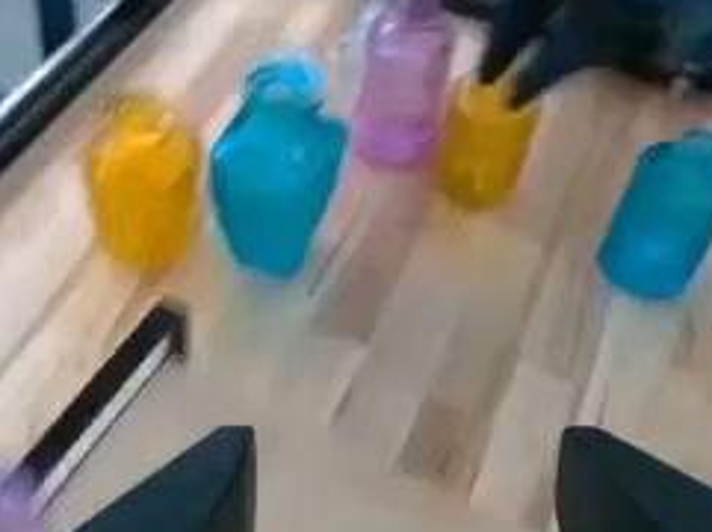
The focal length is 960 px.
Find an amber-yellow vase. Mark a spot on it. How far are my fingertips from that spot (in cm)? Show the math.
Where the fingertips would meet: pixel (422, 470), depth ≈ 11.0 cm
Amber-yellow vase: pixel (140, 158), depth ≈ 54.5 cm
Forward = object depth - fingertip depth = 54.5 - 11.0 = 43.5 cm
Right of the fingertips ≈ -12.0 cm
Down from the fingertips ≈ -10.2 cm
Distance = √(forward² + right² + down²) = √(43.5² + (-12.0)² + (-10.2)²) = 46.3 cm
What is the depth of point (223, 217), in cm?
58.9
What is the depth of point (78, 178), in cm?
65.6
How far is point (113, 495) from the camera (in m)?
0.339
